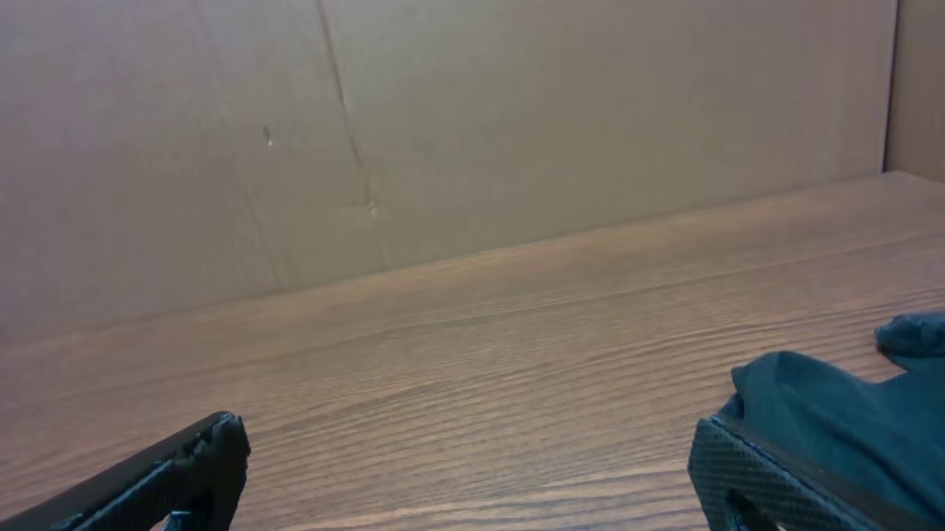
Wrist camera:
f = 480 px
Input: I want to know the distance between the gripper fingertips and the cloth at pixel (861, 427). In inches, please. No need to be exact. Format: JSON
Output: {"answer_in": 11}
